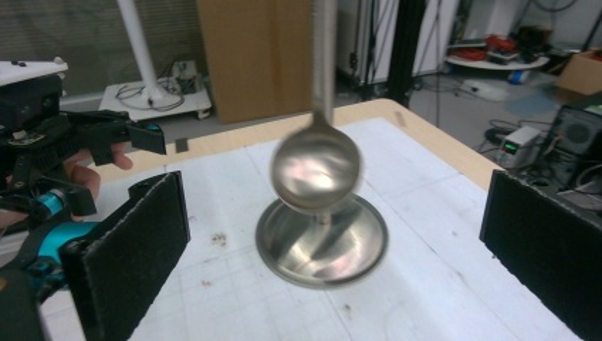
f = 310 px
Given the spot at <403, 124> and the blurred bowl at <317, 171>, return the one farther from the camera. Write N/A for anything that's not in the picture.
spot at <403, 124>

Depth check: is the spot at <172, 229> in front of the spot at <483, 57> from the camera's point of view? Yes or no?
yes

